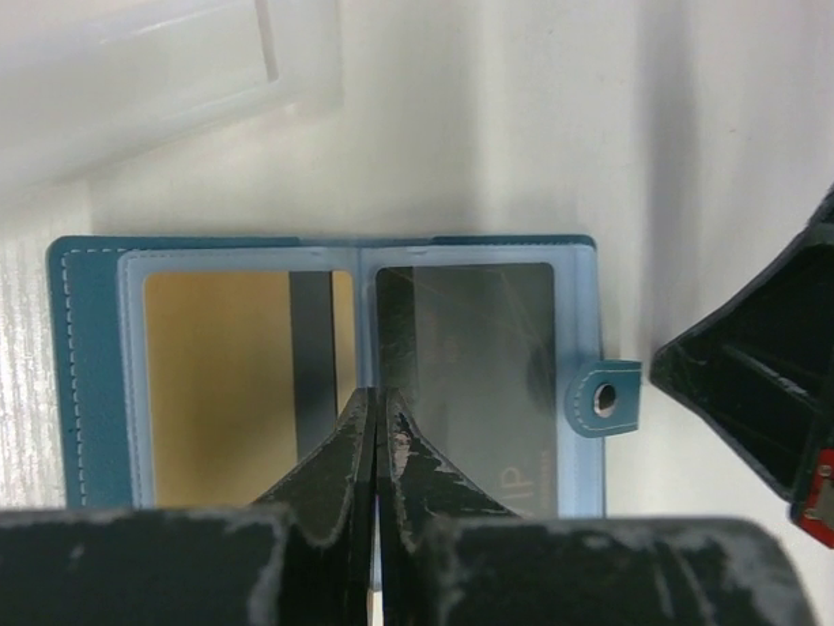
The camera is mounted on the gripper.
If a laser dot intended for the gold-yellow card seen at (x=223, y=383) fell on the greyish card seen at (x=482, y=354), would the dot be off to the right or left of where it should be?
right
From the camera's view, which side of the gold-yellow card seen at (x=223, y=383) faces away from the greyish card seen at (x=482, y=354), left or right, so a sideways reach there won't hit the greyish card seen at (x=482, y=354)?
left
